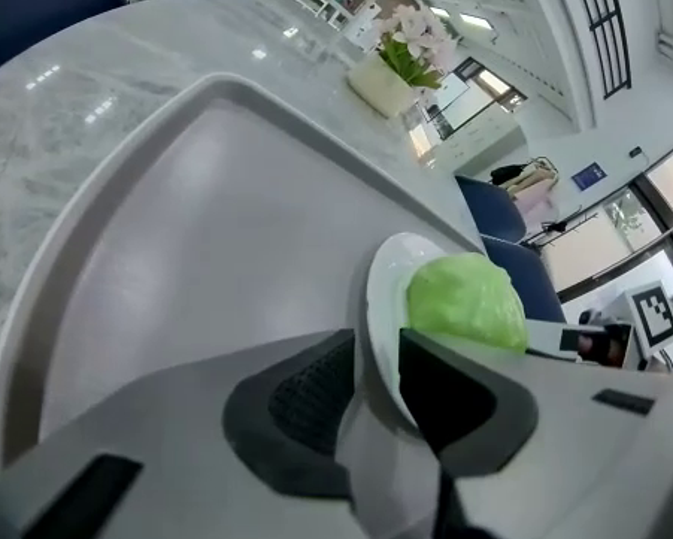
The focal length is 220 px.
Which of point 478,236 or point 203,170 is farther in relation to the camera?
point 478,236

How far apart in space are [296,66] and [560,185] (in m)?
3.581

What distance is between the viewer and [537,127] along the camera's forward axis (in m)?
2.338

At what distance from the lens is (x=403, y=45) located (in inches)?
9.36

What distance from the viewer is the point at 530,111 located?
244.3cm

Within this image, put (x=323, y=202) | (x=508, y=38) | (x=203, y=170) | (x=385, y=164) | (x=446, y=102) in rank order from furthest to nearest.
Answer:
(x=446, y=102)
(x=508, y=38)
(x=385, y=164)
(x=323, y=202)
(x=203, y=170)

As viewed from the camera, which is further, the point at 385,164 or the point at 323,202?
the point at 385,164

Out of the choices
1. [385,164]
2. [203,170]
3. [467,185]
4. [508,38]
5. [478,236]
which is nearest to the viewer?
[203,170]

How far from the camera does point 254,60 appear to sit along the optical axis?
189 millimetres

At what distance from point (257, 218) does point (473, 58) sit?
6.875 metres

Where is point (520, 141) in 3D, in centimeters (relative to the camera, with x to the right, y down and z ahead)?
(301.4, -203.4, 253.8)

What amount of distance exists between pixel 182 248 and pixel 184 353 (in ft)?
0.149

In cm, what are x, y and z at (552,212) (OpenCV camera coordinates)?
(273.9, -60.3, 200.5)

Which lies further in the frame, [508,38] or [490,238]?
[508,38]

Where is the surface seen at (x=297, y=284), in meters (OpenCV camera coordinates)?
(-0.021, 0.008, 0.127)

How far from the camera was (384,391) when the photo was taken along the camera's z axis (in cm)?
13.9

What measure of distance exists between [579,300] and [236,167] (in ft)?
12.194

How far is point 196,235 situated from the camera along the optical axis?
103mm

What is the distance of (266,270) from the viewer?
0.119m

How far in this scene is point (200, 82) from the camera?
0.103 meters

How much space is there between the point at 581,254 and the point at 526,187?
1218mm

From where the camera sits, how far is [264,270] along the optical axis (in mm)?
119

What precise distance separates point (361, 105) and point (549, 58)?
3690 mm
